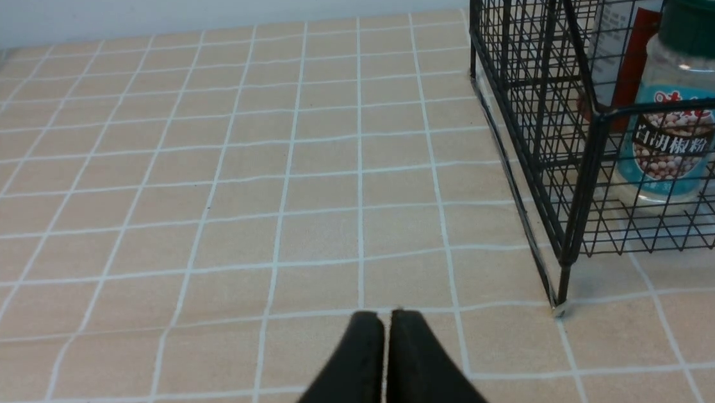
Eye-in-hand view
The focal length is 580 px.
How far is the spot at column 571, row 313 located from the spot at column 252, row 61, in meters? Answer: It's about 0.348 m.
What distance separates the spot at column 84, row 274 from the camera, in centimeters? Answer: It's 33.1 cm away.
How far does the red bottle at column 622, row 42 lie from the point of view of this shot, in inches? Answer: The red bottle at column 622, row 42 sits about 11.8 in away.
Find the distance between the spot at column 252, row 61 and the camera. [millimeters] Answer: The depth is 506 mm.
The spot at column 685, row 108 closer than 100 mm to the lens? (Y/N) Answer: N
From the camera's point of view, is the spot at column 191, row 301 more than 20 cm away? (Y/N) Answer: Y
